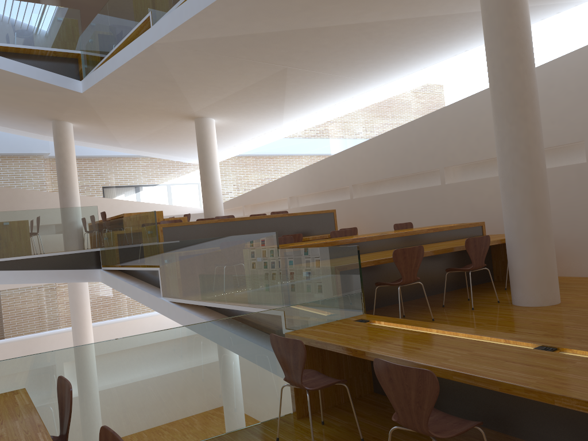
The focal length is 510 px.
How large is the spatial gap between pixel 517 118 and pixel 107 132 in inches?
393

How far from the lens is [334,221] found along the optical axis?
8917 millimetres

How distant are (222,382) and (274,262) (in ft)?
5.56

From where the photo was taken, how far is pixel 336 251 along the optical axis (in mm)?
4255

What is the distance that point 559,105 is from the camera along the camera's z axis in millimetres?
6294

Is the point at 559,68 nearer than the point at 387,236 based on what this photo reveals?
No

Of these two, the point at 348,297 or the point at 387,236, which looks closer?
the point at 348,297

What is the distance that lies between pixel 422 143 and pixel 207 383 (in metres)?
5.92

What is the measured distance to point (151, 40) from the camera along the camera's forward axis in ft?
21.9

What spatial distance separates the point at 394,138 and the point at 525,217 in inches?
163

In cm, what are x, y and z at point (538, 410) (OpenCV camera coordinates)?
(136, 106, 283)

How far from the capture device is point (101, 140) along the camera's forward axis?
43.5 feet

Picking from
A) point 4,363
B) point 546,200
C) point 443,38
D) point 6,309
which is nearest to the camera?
point 4,363

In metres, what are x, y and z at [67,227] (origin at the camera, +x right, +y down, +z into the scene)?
(-3.95, 0.12, 8.89)

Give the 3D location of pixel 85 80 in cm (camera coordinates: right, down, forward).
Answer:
(-368, -247, 899)

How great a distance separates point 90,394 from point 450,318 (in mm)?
3081

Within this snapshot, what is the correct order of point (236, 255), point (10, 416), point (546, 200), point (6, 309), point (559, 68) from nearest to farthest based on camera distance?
1. point (10, 416)
2. point (546, 200)
3. point (236, 255)
4. point (559, 68)
5. point (6, 309)

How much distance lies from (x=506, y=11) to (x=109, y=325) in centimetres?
1202

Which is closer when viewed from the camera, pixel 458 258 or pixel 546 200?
pixel 546 200

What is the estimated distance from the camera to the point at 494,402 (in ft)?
10.0

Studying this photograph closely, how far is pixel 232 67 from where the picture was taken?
766cm

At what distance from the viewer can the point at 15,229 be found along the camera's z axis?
8.45 meters

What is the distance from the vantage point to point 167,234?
725 cm
